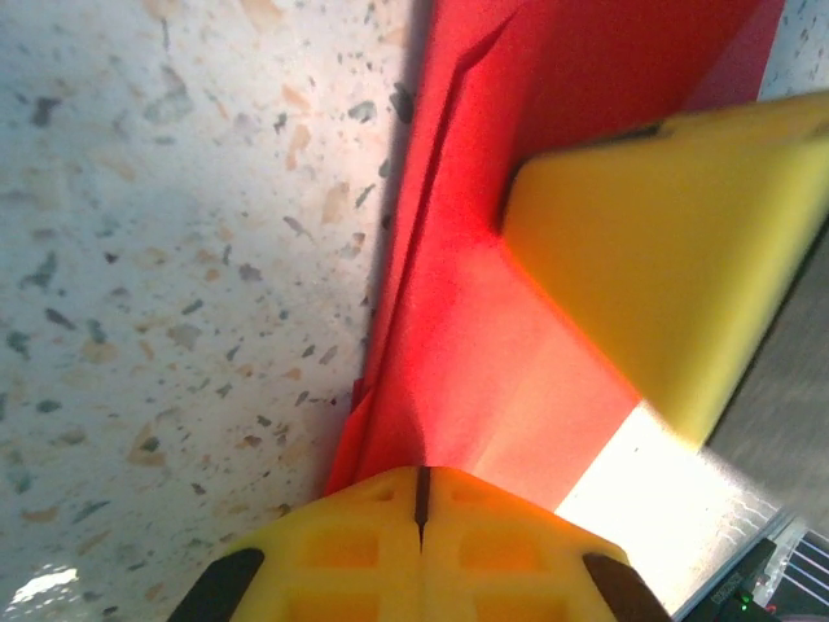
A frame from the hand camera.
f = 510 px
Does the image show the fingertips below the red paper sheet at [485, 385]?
yes

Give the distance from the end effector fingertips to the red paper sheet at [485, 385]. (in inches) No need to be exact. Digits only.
1

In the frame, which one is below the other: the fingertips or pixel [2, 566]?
pixel [2, 566]

